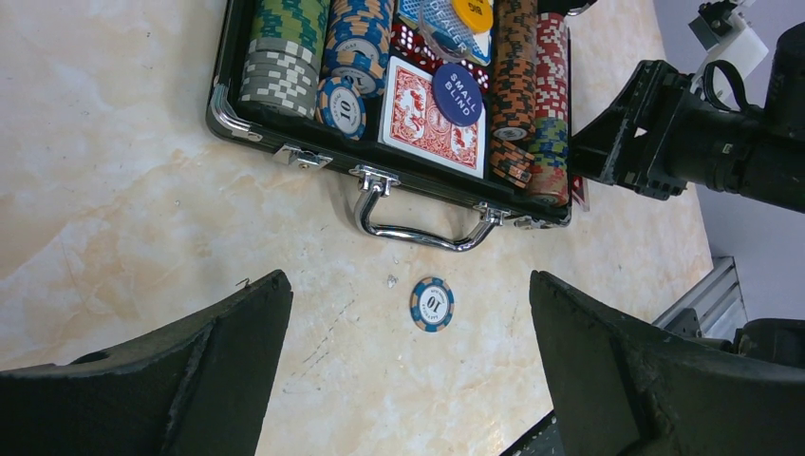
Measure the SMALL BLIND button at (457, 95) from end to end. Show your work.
Physical size ≈ 4.7 cm
Edge pixels: (442, 65), (471, 123)
Apparent size = √((471 − 442)² + (123 − 65)²) = 65 px
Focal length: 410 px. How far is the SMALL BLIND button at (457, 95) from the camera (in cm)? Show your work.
Depth = focal length × physical size / apparent size = 410 × 4.7 / 65 = 29.6 cm
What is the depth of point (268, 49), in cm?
20.8
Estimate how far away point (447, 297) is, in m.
0.312
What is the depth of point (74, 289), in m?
0.185
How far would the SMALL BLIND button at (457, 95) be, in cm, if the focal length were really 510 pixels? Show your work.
Depth = focal length × physical size / apparent size = 510 × 4.7 / 65 = 36.9 cm
